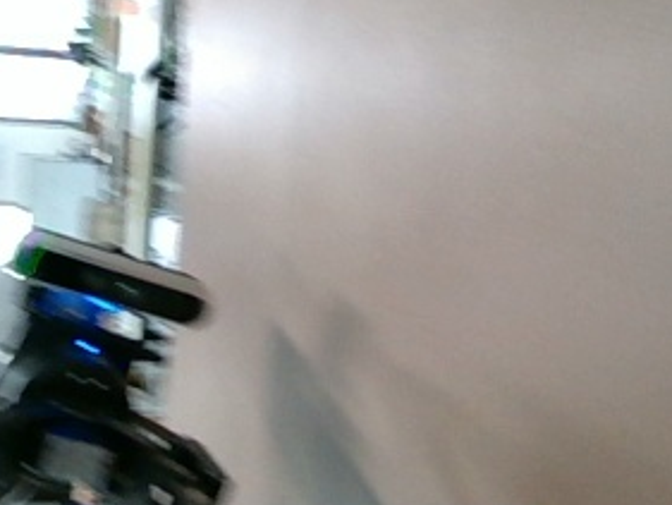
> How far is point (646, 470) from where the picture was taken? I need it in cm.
roughly 26.5 cm
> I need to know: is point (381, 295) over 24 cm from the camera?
yes
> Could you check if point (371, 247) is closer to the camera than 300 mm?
no
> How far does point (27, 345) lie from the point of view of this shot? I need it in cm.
roughly 45.0 cm
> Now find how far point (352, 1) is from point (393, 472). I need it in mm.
roughly 273 mm
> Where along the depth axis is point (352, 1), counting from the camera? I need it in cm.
roughly 54.9 cm
